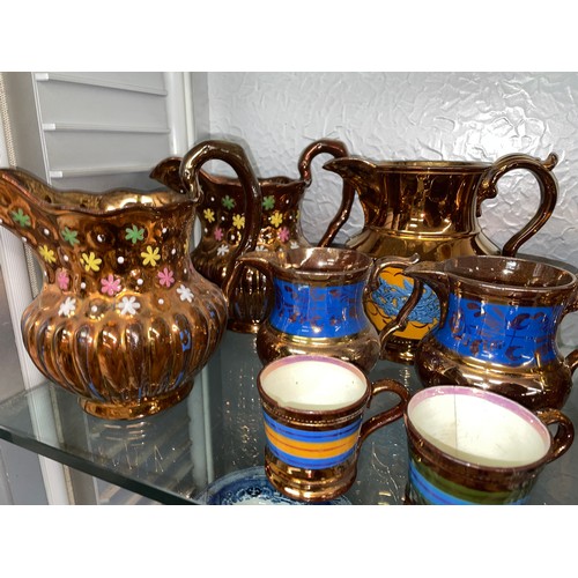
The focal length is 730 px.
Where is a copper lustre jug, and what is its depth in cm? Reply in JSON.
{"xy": [430, 223], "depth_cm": 51.7}
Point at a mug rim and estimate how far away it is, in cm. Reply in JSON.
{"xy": [490, 398], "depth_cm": 41.8}
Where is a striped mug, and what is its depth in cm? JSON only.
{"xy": [318, 423], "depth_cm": 40.5}
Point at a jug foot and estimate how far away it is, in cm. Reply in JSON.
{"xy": [135, 406], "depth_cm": 48.1}
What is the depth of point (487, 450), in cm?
42.3
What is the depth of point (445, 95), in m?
0.63
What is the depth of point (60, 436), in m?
0.49
